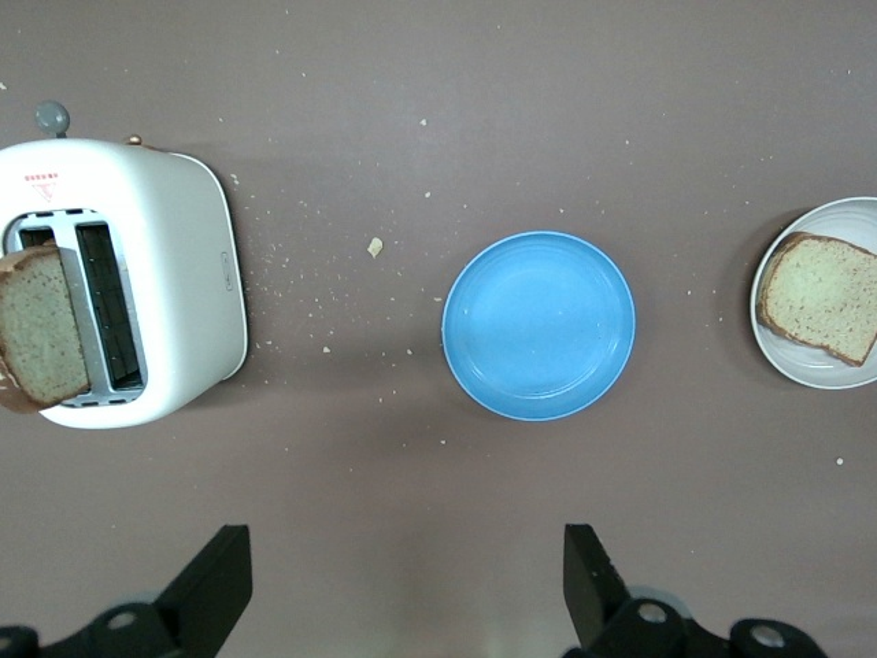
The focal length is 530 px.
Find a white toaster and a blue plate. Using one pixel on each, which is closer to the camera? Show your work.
White toaster: pixel (178, 283), depth ≈ 41.7 cm
Blue plate: pixel (539, 324), depth ≈ 56.3 cm
Comparison: 41.7 < 56.3
Closer to the camera: white toaster
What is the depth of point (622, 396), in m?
0.585
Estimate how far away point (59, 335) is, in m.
0.385
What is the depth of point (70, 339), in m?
0.397
